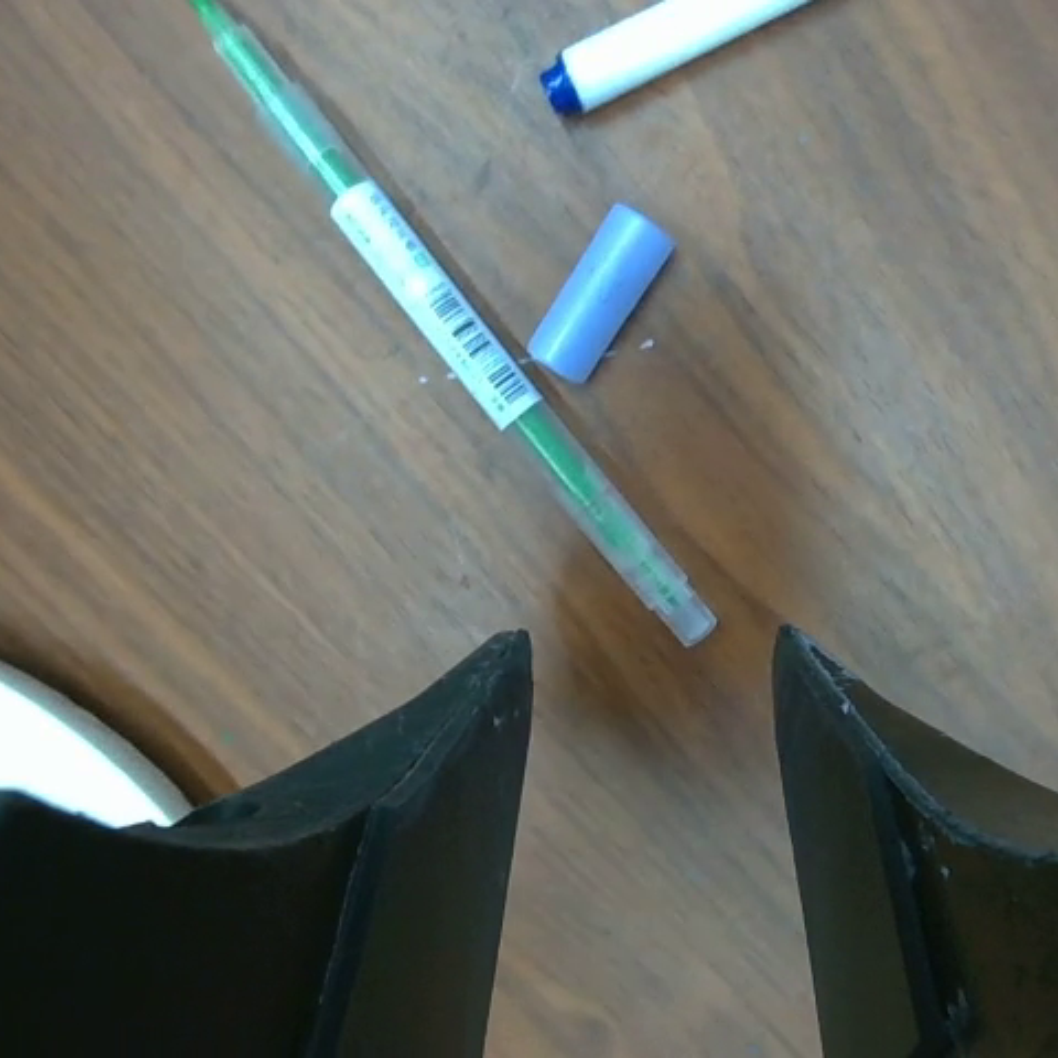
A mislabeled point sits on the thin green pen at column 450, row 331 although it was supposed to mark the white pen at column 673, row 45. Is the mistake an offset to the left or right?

left

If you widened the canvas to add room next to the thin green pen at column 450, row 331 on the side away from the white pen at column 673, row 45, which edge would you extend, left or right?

left

